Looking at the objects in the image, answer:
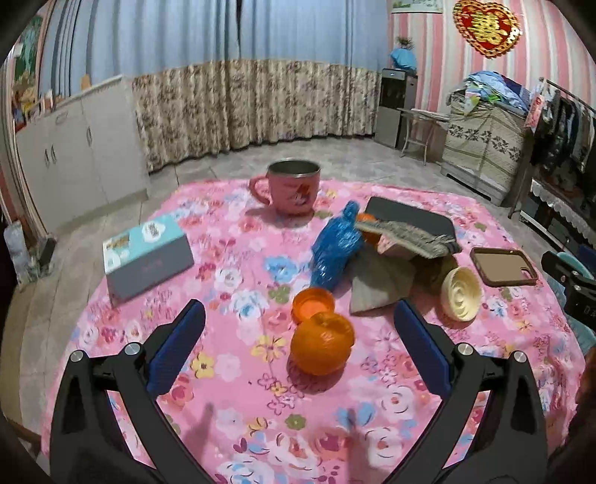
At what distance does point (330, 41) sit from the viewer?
6.086 feet

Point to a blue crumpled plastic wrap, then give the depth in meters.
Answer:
(335, 250), 0.220 meters

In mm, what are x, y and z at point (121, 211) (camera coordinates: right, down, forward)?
(-1248, -178, 1275)

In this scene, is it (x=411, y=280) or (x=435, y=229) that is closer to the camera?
(x=411, y=280)

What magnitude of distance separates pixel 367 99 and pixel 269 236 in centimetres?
290.9

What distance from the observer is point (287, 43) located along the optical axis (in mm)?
1717

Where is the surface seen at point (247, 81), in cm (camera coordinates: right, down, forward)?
(-47.8, -147.6, 179.0)

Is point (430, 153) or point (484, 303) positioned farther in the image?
point (430, 153)

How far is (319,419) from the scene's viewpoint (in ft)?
0.427

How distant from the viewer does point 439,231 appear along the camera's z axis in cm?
30.2

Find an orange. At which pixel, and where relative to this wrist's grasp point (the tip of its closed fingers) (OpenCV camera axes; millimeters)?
(322, 348), offset (17, 41, 12)

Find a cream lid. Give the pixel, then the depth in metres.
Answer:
[461, 294], 0.205 metres

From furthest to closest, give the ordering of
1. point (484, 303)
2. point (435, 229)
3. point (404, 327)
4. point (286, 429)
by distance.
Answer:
point (435, 229), point (484, 303), point (286, 429), point (404, 327)

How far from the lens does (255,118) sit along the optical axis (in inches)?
82.00

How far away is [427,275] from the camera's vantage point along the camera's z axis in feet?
0.753

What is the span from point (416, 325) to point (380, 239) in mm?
235

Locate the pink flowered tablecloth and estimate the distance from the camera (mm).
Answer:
[238, 365], 166 mm

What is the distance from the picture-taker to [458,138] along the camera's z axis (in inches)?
63.55

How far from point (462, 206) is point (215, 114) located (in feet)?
6.907

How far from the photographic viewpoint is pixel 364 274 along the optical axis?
23.7cm

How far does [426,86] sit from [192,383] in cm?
313.9

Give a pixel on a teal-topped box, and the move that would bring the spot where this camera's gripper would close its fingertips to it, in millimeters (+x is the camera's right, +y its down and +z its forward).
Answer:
(147, 253), offset (-161, -17, 79)

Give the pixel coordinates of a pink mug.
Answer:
(294, 186)
